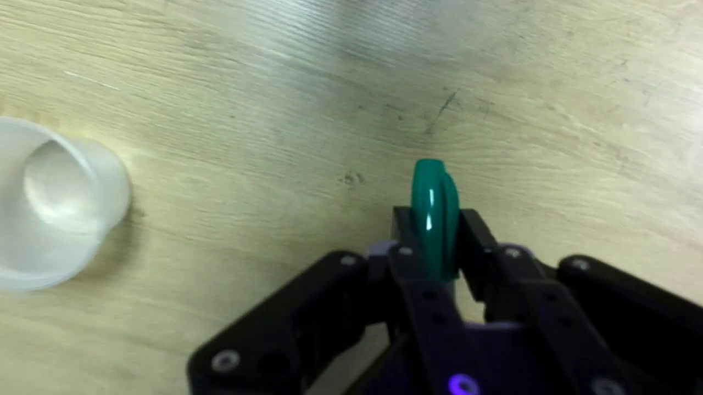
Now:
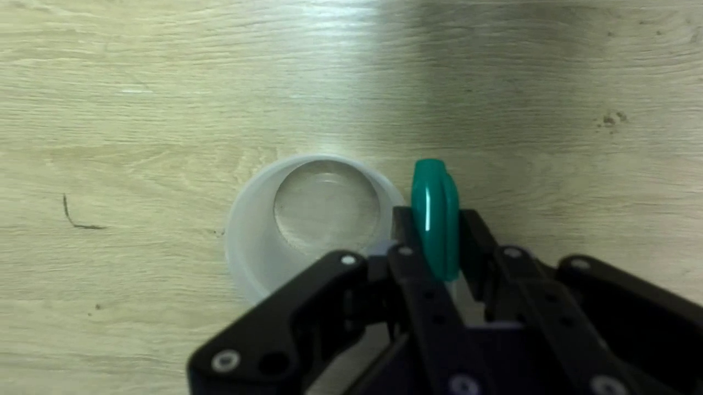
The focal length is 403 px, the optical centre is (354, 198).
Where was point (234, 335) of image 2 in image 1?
on the gripper
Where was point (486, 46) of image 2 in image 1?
[254, 83]
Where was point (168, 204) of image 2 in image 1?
out of view
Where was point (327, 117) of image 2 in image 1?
[97, 101]
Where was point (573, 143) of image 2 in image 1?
[315, 188]
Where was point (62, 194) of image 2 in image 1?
out of view
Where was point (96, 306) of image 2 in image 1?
out of view
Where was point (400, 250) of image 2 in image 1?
on the gripper
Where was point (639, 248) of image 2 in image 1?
hidden
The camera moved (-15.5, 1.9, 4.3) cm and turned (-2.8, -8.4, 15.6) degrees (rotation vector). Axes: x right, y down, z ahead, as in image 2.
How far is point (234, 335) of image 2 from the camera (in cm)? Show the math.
In image 1: it moves with the camera, so can't triangulate
Depth by eye ≈ 8.9 cm
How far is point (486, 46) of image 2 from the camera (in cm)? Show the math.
In image 1: (254, 83)
Lens distortion: small
With the camera's turn undone = (254, 83) rotated by (2.8, 8.4, -15.6) degrees = (284, 88)
Disparity in x = 284 - 486 = -202 px
Pixels from centre = 284 - 354 = -70 px
Depth = (focal length · move right - pixels from centre · move ahead) / disparity = (403 · (-15.5) - (-70) · 4.3) / (-202) = (-6246.5 - (-301)) / (-202) = -5945.5 / (-202) = 29.4 cm
